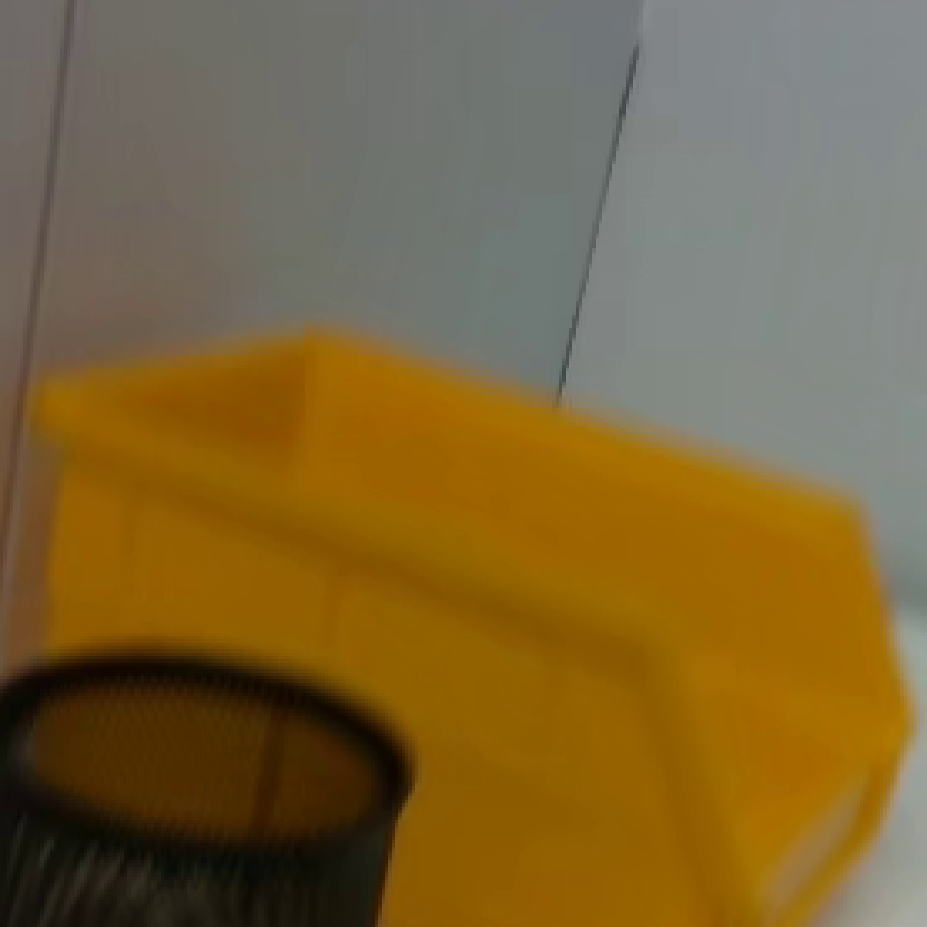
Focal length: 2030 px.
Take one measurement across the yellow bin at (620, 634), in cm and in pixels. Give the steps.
True size ≈ 24.1 cm
Edges: (52, 543), (880, 811)
Apparent size = √((880 - 52)² + (811 - 543)²) = 870 px
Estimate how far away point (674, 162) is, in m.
0.897
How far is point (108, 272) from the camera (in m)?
0.581
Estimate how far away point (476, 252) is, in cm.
80.6
